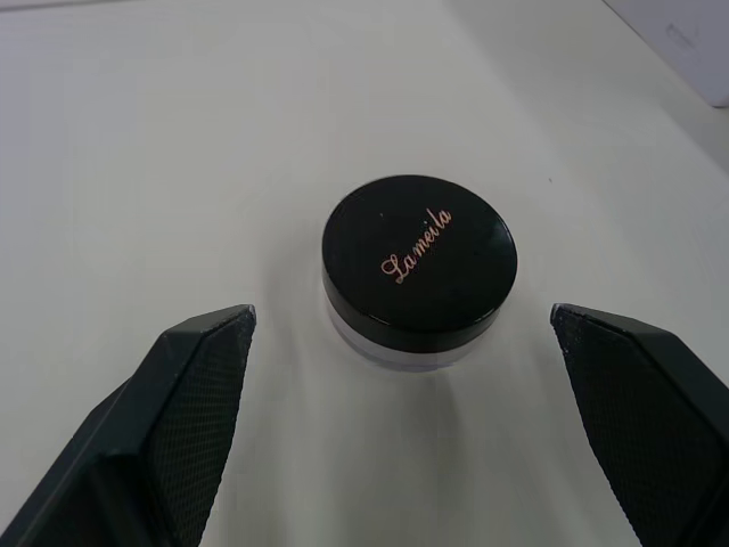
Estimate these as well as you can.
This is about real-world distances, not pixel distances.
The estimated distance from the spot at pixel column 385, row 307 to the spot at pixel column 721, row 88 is 0.200 m.
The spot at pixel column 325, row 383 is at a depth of 0.123 m.
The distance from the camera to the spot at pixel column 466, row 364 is 0.125 m.
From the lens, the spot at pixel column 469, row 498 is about 0.108 m away.
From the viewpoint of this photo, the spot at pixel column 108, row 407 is 0.064 m away.
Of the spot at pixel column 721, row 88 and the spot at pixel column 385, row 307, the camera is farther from the spot at pixel column 721, row 88.
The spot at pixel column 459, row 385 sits 0.122 m from the camera.
